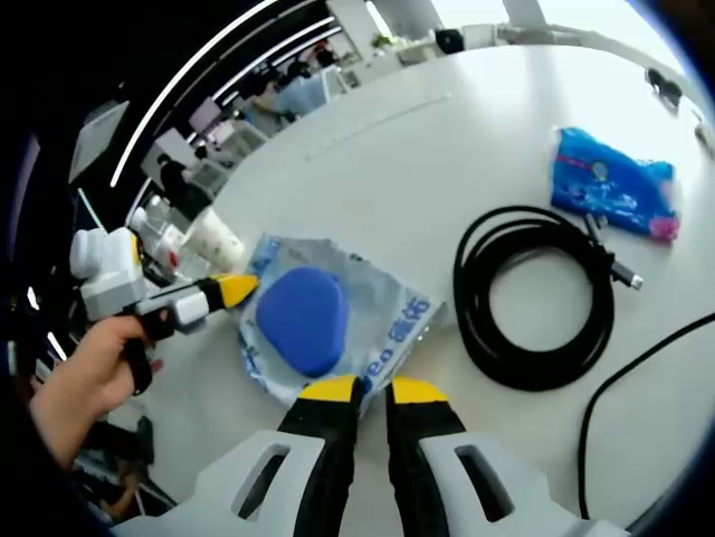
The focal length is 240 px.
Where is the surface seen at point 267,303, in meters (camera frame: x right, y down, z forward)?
(-0.088, 0.027, 0.191)

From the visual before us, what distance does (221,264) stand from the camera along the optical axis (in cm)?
29.6

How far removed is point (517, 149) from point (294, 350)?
0.274m

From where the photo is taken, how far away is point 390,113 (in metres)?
0.369

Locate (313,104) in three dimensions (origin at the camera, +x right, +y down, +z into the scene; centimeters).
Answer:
(-47.4, -143.3, 161.0)

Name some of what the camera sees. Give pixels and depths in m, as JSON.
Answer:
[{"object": "pack", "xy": [380, 336], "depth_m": 0.124}]

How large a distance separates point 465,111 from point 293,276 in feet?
1.070

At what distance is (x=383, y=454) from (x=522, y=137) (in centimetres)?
31.2

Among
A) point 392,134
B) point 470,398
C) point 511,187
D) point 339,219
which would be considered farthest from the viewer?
point 392,134

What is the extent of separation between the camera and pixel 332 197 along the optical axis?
0.897 ft

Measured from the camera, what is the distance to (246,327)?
199mm

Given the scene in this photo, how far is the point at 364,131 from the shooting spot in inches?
14.33

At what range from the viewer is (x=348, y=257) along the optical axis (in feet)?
0.577

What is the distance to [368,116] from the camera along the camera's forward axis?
40.7cm

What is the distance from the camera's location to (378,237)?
0.199m

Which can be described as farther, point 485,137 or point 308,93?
point 308,93

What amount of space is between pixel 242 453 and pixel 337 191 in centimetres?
27.5

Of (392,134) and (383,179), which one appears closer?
(383,179)
